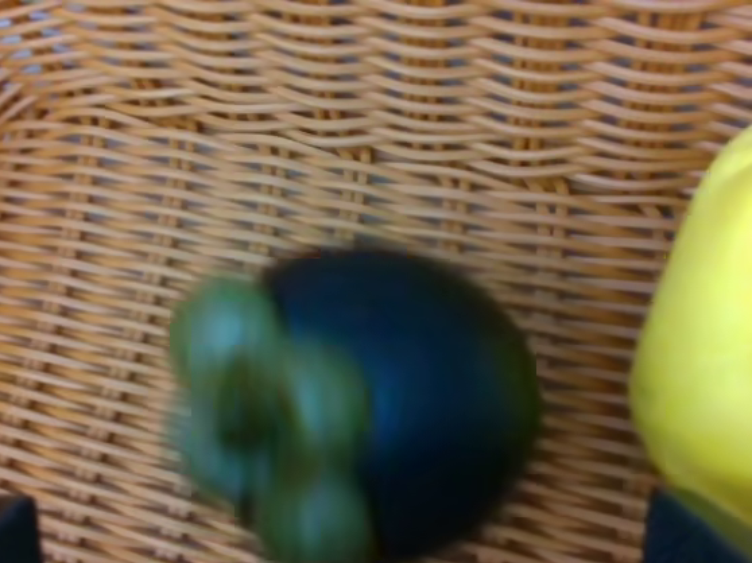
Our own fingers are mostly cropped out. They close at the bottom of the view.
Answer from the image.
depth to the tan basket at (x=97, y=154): 8 inches
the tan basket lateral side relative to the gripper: Left
